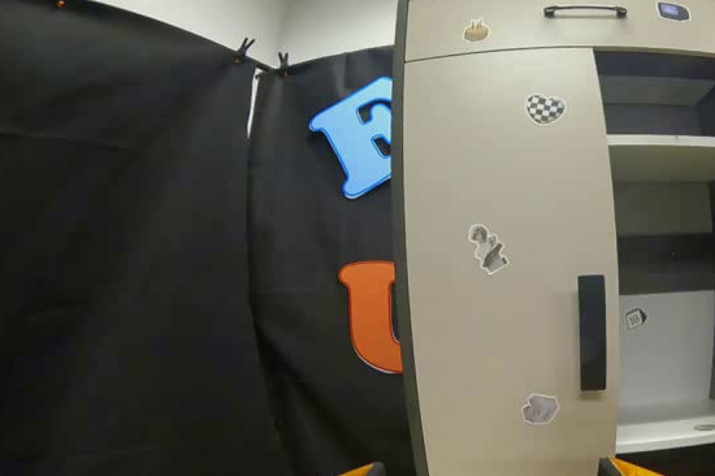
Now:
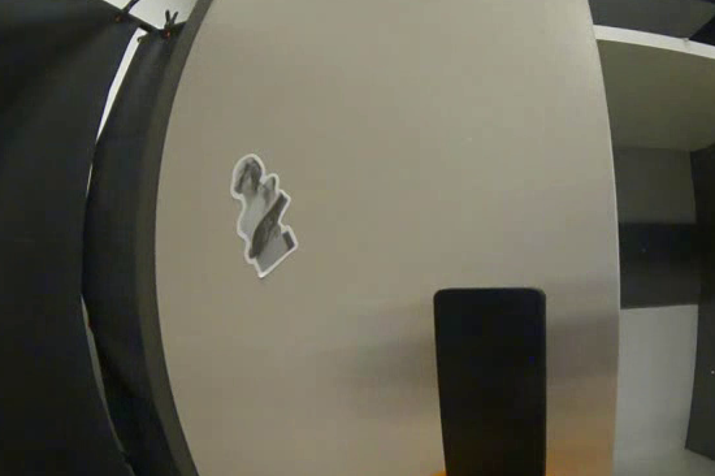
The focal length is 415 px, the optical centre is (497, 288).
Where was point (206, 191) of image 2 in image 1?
[446, 236]
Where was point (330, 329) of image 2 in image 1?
[512, 301]
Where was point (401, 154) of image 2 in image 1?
[539, 224]
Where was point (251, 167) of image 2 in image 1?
[480, 229]
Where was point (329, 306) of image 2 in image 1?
[511, 291]
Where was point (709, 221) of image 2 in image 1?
out of view
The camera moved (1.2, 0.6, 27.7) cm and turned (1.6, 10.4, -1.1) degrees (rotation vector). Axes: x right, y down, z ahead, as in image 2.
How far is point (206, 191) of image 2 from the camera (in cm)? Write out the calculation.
Same point in image 1: (446, 236)
Lens distortion: too large to triangulate
Depth ≈ 17.8 cm
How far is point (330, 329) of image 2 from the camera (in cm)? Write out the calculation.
Same point in image 1: (512, 301)
Lens distortion: too large to triangulate
Depth ≈ 19.1 cm
